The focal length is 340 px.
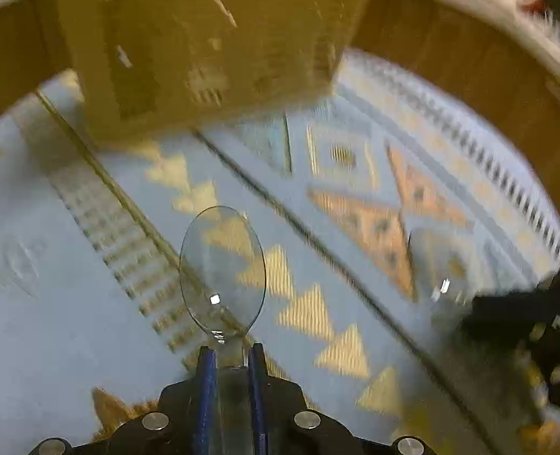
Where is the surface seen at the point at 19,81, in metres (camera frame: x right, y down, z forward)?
(-0.316, -0.205, 0.301)

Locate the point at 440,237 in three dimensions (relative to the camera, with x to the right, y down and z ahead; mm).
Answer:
(105, 4, 201)

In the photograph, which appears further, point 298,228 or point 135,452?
point 298,228

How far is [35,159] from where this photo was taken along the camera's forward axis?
0.169m

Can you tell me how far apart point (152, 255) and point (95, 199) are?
0.163 feet

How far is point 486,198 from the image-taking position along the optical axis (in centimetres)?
24.0

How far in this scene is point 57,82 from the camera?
21.3 cm

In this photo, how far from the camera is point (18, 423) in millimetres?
94

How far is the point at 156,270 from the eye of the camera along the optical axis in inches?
5.88

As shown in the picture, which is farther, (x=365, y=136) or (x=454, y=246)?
(x=365, y=136)

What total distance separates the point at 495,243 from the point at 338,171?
0.434 feet

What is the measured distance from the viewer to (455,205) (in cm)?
22.2

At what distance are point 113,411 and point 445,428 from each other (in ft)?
0.535

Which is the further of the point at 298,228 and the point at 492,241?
the point at 492,241

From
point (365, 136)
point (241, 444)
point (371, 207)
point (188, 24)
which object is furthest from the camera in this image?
point (365, 136)

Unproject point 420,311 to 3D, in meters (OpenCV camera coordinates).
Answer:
(0.079, 0.043, 0.169)

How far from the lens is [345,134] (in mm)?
231

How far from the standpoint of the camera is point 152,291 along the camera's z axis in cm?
14.3

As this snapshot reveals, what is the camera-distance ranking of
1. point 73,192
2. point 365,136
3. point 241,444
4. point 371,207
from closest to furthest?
point 241,444, point 73,192, point 371,207, point 365,136

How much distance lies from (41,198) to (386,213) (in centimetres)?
20.5

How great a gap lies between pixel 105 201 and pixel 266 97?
12.3 cm

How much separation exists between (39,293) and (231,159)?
0.427 ft

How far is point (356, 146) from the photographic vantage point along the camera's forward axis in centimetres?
22.7
